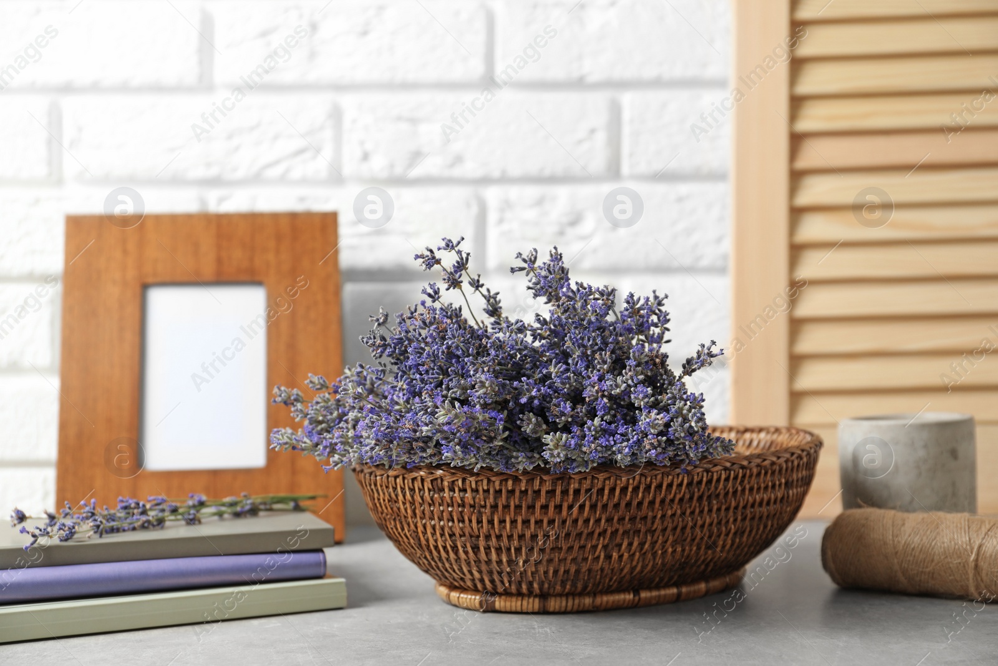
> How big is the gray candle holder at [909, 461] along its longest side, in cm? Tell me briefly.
Roughly 8.8 centimetres at its longest.
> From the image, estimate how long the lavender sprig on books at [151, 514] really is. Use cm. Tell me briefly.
My estimate is 19.0 centimetres.
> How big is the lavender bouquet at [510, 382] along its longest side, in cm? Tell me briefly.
It's about 25.0 centimetres long.
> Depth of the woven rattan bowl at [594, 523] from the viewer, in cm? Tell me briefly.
Estimated at 72.8 centimetres.
